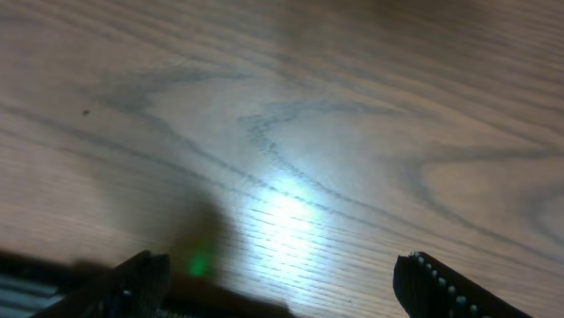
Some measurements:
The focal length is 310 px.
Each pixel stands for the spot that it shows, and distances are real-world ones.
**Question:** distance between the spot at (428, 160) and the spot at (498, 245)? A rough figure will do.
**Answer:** 0.10 m

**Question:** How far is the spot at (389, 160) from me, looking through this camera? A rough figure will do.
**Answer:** 0.22 m

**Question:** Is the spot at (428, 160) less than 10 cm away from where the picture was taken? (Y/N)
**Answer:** N

